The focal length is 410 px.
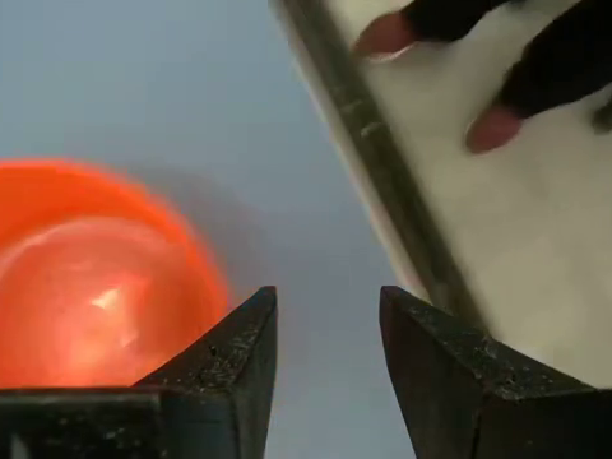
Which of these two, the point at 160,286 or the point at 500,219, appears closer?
the point at 160,286

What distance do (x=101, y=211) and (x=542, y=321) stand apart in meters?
0.976

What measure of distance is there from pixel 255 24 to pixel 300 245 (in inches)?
3.89

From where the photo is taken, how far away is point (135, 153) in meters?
0.172

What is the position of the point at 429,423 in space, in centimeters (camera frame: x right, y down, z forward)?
(2.3, 3.7, 7.8)

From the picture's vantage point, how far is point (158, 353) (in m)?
0.166

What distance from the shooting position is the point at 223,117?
178 mm

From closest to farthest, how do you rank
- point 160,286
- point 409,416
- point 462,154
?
1. point 409,416
2. point 160,286
3. point 462,154

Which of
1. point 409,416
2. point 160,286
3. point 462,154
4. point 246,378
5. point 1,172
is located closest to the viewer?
point 246,378

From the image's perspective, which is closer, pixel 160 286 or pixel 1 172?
pixel 1 172

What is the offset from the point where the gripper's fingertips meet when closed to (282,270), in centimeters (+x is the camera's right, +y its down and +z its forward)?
(-1.7, -0.2, 7.1)

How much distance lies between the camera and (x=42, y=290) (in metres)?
0.157

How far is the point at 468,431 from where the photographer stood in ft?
0.211

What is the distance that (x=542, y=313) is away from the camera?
35.63 inches

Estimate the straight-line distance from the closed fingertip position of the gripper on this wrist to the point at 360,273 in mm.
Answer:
78

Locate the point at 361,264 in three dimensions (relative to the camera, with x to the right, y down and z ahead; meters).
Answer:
(0.024, 0.016, 0.185)

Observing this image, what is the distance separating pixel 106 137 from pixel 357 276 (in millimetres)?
123

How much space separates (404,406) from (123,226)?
0.409 feet

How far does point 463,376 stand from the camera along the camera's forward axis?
0.065 metres

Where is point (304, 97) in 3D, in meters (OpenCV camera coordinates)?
(-0.001, -0.058, 0.183)

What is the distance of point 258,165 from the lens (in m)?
0.180

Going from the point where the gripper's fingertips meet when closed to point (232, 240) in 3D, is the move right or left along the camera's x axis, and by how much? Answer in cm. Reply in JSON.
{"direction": "left", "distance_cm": 3.8}

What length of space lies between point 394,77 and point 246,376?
91.1cm

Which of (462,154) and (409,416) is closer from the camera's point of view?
(409,416)

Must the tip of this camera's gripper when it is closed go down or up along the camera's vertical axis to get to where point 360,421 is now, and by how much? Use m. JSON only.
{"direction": "down", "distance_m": 0.065}

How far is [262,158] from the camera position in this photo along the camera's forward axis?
0.180 meters

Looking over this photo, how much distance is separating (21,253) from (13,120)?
0.184 feet
